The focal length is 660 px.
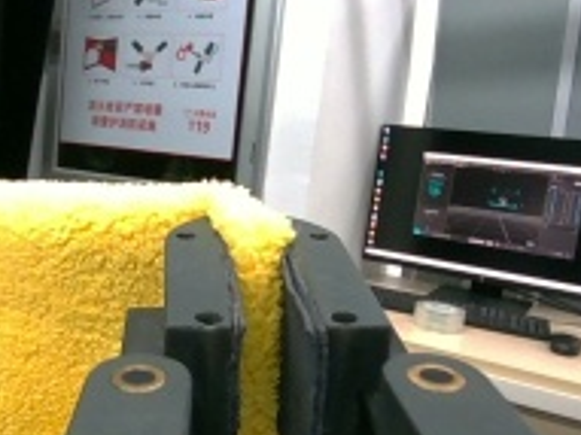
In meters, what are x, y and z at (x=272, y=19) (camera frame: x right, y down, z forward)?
(-0.044, -0.419, 1.417)

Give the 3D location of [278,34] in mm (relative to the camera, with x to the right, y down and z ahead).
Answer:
(-31, -386, 1419)

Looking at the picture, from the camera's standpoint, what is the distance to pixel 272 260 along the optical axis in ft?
0.341

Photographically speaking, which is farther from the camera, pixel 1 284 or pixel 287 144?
pixel 287 144

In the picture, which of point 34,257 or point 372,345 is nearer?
point 372,345

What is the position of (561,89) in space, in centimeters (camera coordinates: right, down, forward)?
(68.2, -32.8, 182.7)

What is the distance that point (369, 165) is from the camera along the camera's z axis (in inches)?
69.73

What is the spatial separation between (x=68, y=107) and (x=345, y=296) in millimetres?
1683

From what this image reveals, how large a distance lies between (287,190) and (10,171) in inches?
25.55

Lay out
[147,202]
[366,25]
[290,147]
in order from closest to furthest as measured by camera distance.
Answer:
[147,202] < [290,147] < [366,25]

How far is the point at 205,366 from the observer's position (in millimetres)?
76

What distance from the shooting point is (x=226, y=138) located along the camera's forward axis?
147.4 centimetres

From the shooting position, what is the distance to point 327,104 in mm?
1442

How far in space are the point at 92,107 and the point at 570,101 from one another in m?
1.216

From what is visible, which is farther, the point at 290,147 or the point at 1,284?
the point at 290,147

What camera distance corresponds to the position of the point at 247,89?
1.446 meters

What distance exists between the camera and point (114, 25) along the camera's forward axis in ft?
5.137

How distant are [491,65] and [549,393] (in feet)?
3.244

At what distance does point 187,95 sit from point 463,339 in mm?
795

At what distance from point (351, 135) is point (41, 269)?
4.914 ft

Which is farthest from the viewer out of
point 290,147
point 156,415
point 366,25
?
point 366,25

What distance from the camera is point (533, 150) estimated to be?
5.396 ft

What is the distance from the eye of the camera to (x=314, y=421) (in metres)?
0.081
